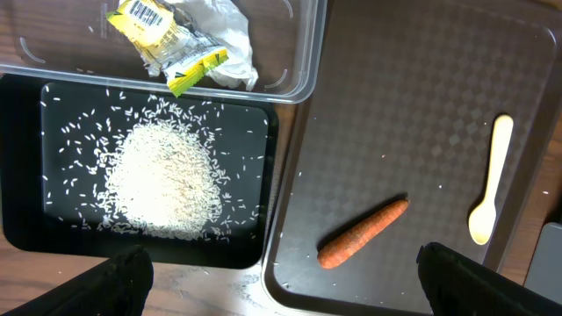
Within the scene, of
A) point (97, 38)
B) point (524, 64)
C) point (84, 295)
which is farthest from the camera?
point (524, 64)

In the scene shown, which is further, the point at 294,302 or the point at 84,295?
the point at 294,302

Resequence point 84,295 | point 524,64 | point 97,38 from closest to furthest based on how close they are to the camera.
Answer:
1. point 84,295
2. point 97,38
3. point 524,64

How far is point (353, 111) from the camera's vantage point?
33.1 cm

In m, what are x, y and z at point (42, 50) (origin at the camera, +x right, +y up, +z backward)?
(-0.257, 0.115, -0.302)

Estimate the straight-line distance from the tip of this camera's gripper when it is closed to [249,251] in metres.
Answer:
0.268

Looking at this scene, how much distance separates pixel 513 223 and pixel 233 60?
397mm

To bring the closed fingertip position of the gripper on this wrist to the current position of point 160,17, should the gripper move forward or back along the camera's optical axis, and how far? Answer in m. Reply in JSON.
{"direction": "forward", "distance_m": 0.153}

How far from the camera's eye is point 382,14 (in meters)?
0.315

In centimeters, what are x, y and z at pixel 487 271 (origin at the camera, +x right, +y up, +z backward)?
(5.0, -2.8, -7.0)

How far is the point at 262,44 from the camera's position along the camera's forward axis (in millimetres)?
313

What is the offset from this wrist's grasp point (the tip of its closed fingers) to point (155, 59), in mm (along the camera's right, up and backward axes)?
(-110, 120, -152)

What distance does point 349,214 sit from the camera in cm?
35.2

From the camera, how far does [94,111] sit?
31.3cm

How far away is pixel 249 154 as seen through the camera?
13.09 inches

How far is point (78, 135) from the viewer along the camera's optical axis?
316mm

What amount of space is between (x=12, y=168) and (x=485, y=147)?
0.531m

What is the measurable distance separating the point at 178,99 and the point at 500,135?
380 millimetres

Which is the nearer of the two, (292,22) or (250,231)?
(292,22)

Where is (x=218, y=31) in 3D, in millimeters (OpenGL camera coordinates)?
(-64, 125, -280)

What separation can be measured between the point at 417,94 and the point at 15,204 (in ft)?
1.508

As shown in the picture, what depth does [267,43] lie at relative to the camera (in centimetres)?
31.3

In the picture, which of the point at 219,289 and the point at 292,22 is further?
the point at 219,289

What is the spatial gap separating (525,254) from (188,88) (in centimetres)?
46.5

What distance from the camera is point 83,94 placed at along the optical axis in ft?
1.013

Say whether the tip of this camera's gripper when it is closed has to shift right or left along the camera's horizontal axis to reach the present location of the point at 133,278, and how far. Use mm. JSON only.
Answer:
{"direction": "left", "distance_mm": 46}

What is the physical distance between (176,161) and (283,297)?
0.712 ft
